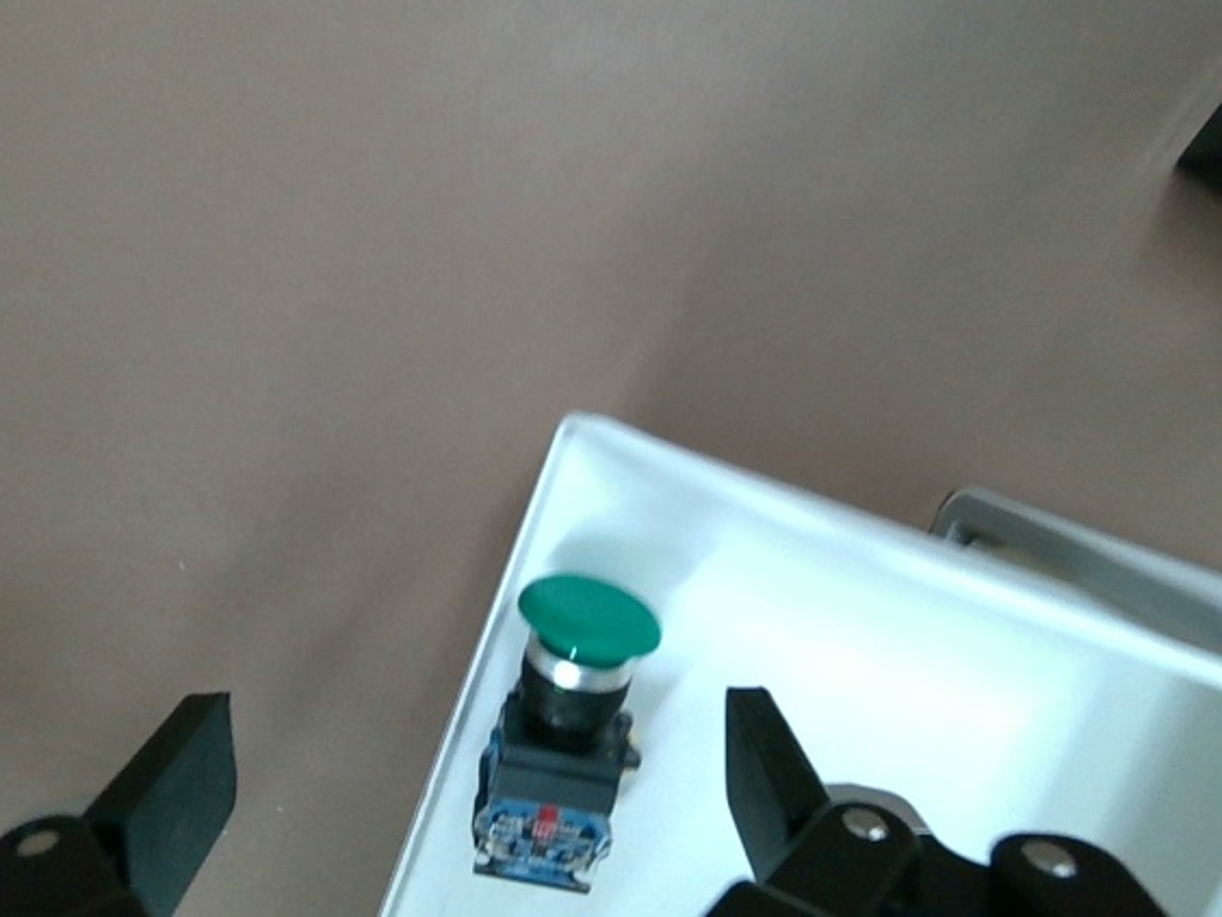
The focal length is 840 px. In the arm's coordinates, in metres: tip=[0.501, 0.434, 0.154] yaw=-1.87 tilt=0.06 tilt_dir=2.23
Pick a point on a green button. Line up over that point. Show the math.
Green button: at (583, 618)
Going straight down, the gripper lands at: (515, 488)
Error right in the picture ≈ 0.022 m
Error up in the picture ≈ -0.006 m
Picture right, in the arm's axes = (cos(yaw), sin(yaw)) = (cos(-1.87), sin(-1.87)) = (-0.295, -0.956)
Picture up, in the arm's axes = (-sin(yaw), cos(yaw)) = (0.956, -0.295)
Move = error right · picture right + error up · picture up = 0.022 · (-0.295, -0.956) + (-0.006) · (0.956, -0.295) = (-0.012, -0.019) m
Goal = tip + move = (0.501, 0.434) + (-0.012, -0.019) = (0.489, 0.415) m
Length of the move = √((-0.012)² + (-0.019)²) = 0.022 m
Already lined up (within 0.02 m)? 0.022 ≥ 0.02, so no
